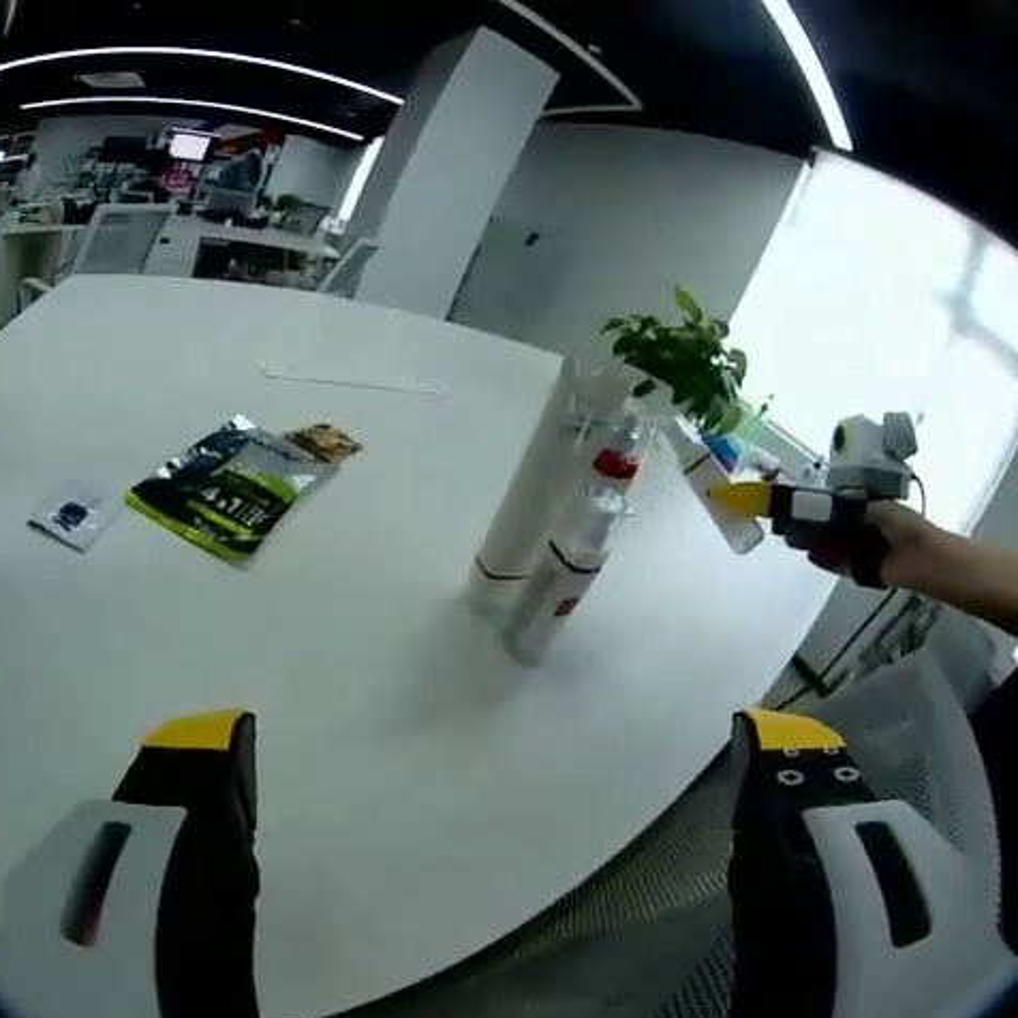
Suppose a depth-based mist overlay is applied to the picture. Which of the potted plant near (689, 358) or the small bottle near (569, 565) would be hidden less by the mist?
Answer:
The small bottle.
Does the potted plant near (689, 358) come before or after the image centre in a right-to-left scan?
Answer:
Before.
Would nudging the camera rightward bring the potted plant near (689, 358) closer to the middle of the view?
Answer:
Yes.
